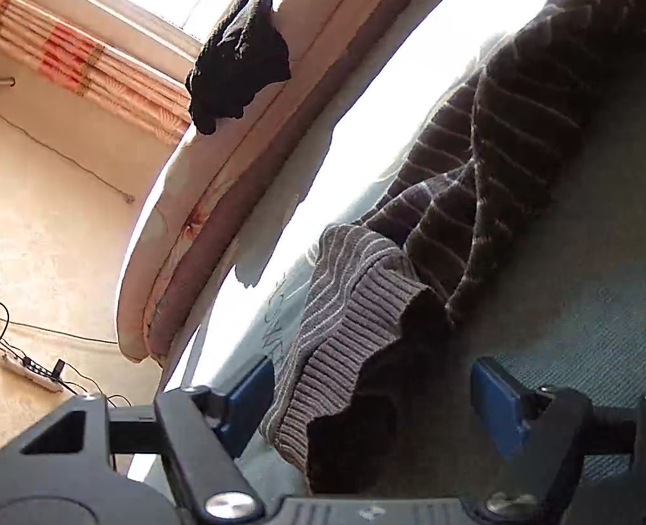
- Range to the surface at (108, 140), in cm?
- around 224.6 cm
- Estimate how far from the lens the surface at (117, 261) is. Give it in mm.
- around 1861 mm
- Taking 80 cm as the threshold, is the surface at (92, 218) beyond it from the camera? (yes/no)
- yes
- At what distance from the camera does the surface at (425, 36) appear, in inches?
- around 18.1 in
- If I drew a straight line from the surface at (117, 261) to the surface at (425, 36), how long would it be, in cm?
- around 171.9 cm
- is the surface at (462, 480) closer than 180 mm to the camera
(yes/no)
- yes
